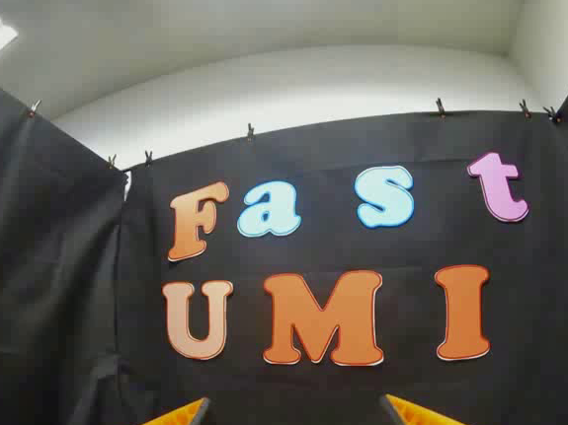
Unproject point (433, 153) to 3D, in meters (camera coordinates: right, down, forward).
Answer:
(0.579, -0.292, 1.176)

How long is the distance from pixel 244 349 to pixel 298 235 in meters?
0.483

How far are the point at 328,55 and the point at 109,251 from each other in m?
2.617

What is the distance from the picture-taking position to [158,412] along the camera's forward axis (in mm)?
1010

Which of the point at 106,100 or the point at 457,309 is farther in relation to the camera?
the point at 106,100

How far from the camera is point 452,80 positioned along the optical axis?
227.2 cm

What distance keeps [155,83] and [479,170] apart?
3261 millimetres

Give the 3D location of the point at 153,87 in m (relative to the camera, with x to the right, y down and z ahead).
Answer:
(-1.376, -1.603, 3.048)

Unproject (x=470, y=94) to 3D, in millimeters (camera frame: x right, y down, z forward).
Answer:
(1463, -1188, 2158)

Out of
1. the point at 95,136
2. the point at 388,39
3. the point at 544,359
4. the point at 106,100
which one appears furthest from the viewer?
the point at 106,100

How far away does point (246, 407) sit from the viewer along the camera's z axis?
2.820ft

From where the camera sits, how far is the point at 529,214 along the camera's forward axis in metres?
0.908

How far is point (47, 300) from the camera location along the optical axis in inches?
38.25

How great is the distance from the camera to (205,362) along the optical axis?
99.4cm

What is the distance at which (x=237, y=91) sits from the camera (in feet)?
8.642

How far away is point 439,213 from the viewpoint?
3.318 feet

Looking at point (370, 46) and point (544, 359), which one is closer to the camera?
point (544, 359)

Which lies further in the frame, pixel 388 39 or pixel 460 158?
pixel 388 39

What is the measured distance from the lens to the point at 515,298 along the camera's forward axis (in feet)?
2.556

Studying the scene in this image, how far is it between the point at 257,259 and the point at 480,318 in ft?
2.528

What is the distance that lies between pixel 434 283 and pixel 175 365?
3.216ft

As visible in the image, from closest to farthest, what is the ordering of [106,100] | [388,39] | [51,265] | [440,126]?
[51,265], [440,126], [388,39], [106,100]

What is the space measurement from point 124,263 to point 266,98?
72.78 inches
